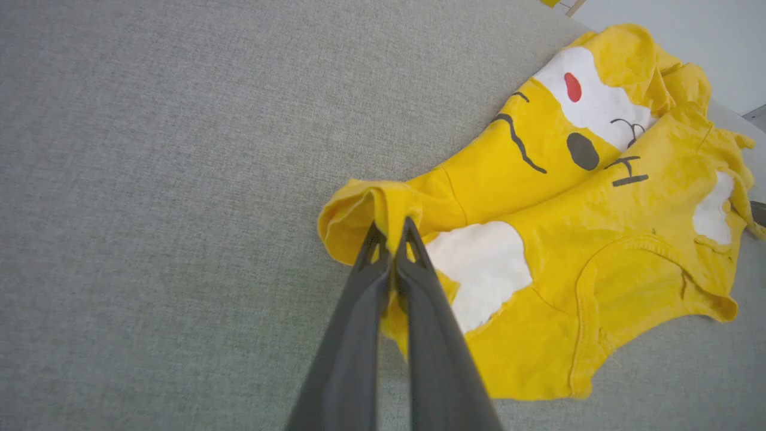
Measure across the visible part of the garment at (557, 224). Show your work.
True span ~ 17.1 cm
Opposite edges: (493, 120), (630, 340)
Span in the image = sqrt((630 - 493)**2 + (340 - 120)**2) = 259 px
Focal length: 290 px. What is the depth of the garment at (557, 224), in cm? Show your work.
Distance from the camera = focal length * true span / span in the image = 290 * 17.1 / 259 = 19.1 cm
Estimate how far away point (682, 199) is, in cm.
23.0
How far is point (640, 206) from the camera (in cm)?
21.0
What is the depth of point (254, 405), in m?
0.121
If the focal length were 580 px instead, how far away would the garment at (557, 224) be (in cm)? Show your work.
Distance from the camera = focal length * true span / span in the image = 580 * 17.1 / 259 = 38.3 cm
